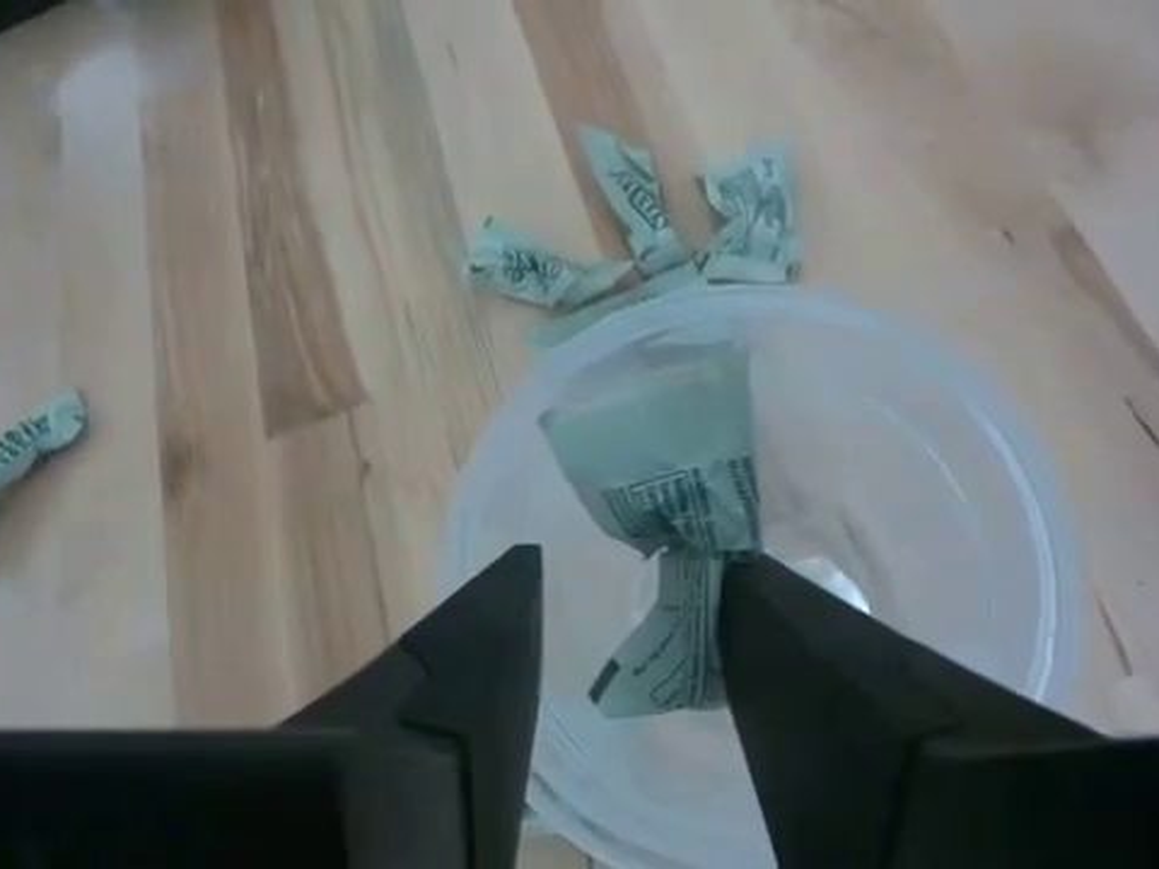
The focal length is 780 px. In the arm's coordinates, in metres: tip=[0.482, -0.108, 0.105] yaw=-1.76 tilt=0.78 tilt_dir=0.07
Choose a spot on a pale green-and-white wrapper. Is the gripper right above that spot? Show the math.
Pale green-and-white wrapper: at (662, 496)
Going straight down, the gripper lands at: (698, 660)
Error right in the picture ≈ 0.005 m (as if seen from straight overhead; perspective puts the point's pixel left of the landing spot)
Error up in the picture ≈ 0.009 m
Picture right, in the arm's axes = (cos(yaw), sin(yaw)) = (cos(-1.76), sin(-1.76)) = (-0.188, -0.982)
Picture up, in the arm's axes = (-sin(yaw), cos(yaw)) = (0.982, -0.188)
Move = error right × picture right + error up × picture up = 0.005 × (-0.188, -0.982) + 0.009 × (0.982, -0.188) = (0.008, -0.007) m
Target = tip + move = (0.482, -0.108) + (0.008, -0.007) = (0.490, -0.115) m
Distance to move = √(0.008² + (-0.007)²) = 0.011 m
Lined up (within 0.02 m)? 0.011 < 0.02, so yes
